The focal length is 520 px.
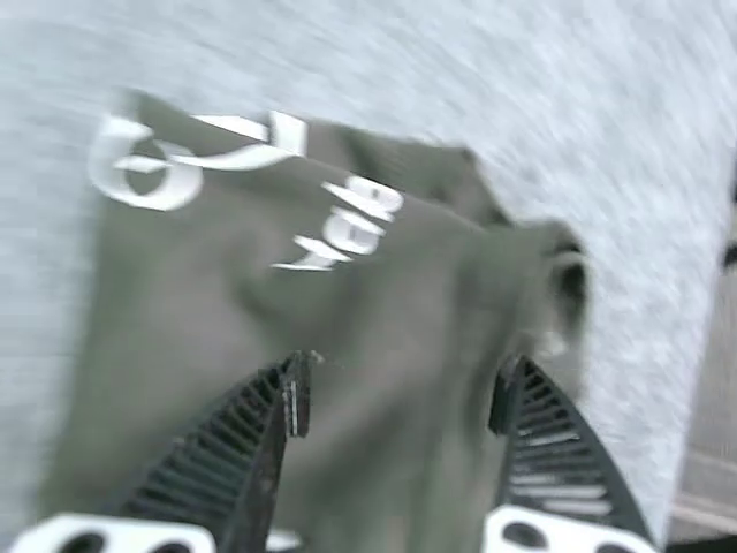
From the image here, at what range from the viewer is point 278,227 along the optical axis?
0.203 metres

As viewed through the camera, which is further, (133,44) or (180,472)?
(133,44)

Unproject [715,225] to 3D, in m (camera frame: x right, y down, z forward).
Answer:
(0.139, -0.018, 0.206)

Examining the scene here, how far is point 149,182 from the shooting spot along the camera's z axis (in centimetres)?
20.6

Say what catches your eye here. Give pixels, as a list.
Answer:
- olive shirt (347, 278)

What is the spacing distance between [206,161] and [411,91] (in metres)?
0.086

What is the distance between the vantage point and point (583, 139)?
208 mm

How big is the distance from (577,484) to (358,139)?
159 mm

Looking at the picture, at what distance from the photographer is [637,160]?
0.681 feet

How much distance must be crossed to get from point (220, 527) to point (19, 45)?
0.745 ft

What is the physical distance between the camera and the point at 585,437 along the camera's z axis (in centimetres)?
9.6

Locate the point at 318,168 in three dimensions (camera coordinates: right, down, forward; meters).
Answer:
(-0.016, -0.040, 0.204)

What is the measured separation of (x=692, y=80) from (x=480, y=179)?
9.1cm

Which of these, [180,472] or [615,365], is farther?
[615,365]

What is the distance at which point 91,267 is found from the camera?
21.0cm

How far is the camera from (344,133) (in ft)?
0.697

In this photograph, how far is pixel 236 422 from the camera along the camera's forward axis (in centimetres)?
10.1
